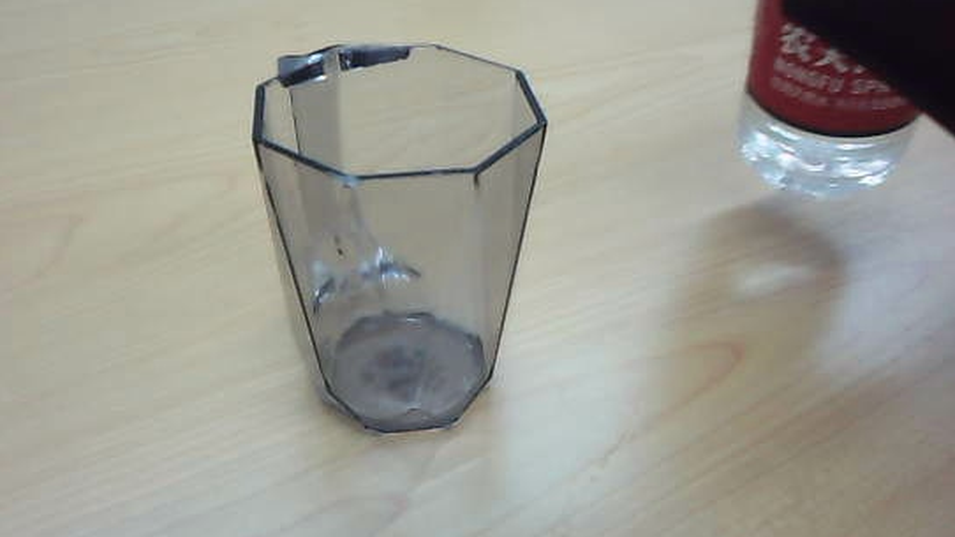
Would the mug make it through a 0.1 m-wide passage? Return a boolean.
Answer: true
Please, the length of the mug? I need it in m. A rough figure will do.
Answer: 0.12
Estimate how far from the lens the bottle is. I need it in m. A rough figure will do.
Answer: 0.30
